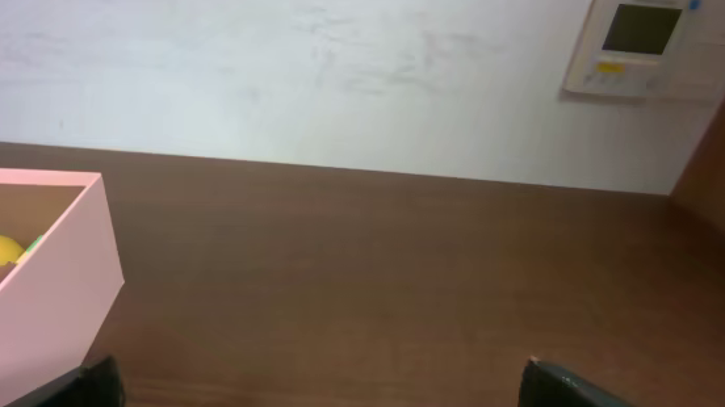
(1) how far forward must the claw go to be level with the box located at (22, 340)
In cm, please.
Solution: 10.4cm
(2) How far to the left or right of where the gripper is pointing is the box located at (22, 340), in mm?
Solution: left: 161mm
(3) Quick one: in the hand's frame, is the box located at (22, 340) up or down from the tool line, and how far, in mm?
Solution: down: 78mm
